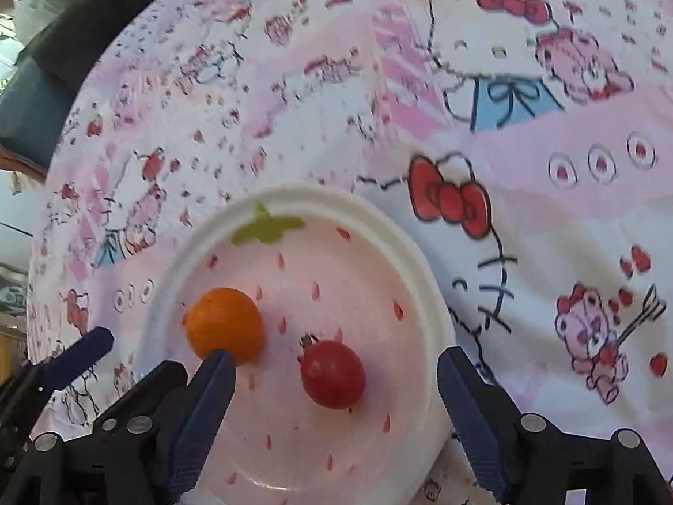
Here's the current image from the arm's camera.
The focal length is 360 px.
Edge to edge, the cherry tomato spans 2.9 centimeters.
